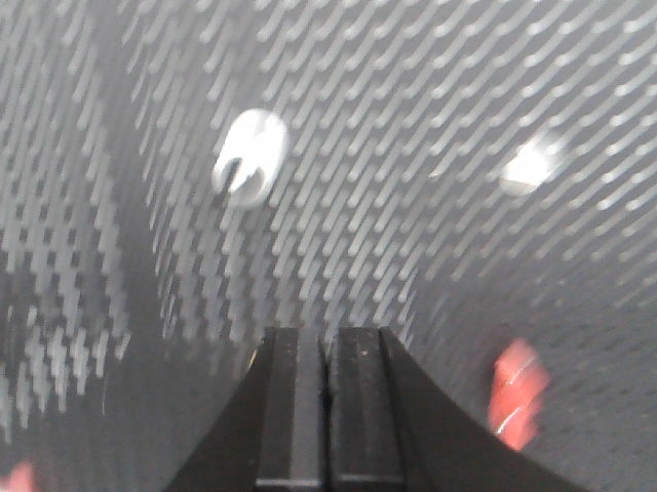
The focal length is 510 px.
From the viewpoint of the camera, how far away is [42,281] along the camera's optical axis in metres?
0.357

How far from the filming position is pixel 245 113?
308 mm

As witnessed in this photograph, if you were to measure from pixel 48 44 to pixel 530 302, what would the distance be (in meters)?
0.336

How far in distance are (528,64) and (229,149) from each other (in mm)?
182

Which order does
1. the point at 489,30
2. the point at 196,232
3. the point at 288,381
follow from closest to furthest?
the point at 288,381
the point at 489,30
the point at 196,232

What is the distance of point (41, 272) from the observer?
0.355 meters

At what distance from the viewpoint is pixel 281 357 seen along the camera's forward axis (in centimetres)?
9.6

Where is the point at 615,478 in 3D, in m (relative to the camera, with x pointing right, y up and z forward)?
(0.204, -0.178, 0.364)

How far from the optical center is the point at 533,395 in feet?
1.139

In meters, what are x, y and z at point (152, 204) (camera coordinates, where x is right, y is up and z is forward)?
(-0.115, 0.017, 0.334)

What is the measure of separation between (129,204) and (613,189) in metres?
0.300

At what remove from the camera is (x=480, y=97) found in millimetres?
296

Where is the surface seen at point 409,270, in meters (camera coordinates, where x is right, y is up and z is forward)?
(0.052, -0.026, 0.329)

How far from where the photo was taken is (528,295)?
0.328 metres

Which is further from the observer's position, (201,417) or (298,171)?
(201,417)

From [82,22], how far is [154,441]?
0.984 feet

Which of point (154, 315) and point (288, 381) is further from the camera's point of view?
point (154, 315)

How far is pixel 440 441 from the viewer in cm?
6.9

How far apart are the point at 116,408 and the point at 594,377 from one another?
0.342 m

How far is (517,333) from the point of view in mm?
337

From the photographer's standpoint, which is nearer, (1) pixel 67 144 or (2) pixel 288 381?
(2) pixel 288 381

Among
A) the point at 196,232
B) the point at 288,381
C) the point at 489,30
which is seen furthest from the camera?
the point at 196,232

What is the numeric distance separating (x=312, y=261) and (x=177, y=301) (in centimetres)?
10.2
